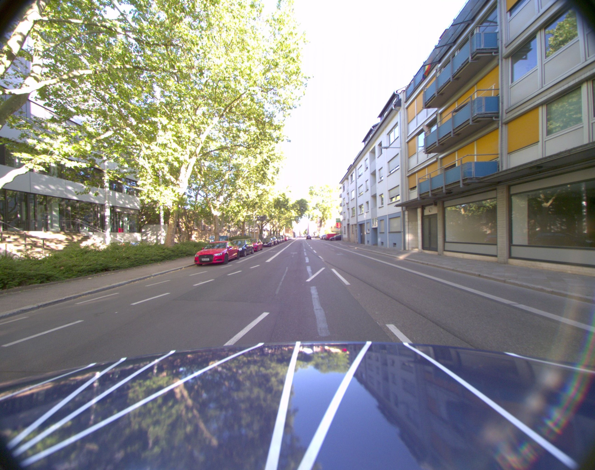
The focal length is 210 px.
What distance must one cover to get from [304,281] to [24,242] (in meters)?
16.8

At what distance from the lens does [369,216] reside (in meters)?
26.8

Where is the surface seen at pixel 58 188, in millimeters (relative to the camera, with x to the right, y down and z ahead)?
(-21345, -4355, 18566)

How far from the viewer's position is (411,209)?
16.8 meters

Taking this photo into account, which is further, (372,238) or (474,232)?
(372,238)

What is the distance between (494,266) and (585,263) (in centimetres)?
288

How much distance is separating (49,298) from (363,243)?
97.7 ft

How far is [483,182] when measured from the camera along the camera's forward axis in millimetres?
8860

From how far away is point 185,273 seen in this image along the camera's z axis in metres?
10.6

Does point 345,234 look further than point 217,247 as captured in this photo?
Yes

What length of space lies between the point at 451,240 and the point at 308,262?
8.90 m

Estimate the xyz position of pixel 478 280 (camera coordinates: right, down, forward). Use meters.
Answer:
(6.48, 1.55, 7.55)

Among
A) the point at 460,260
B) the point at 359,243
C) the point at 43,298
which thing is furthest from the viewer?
the point at 359,243

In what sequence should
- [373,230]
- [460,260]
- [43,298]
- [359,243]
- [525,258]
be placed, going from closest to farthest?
[43,298], [525,258], [460,260], [373,230], [359,243]

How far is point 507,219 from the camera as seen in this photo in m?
8.82

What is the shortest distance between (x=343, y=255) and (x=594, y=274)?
11.5 metres

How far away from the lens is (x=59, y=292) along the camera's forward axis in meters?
6.92

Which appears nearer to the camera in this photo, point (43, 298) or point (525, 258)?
point (43, 298)

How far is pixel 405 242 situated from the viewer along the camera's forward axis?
17491 mm

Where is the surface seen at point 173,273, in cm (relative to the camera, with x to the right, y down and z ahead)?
(-642, 188, 1072)

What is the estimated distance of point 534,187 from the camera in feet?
25.7

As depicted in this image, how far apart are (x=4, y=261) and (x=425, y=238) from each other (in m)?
20.7

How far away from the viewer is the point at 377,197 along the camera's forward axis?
2366cm
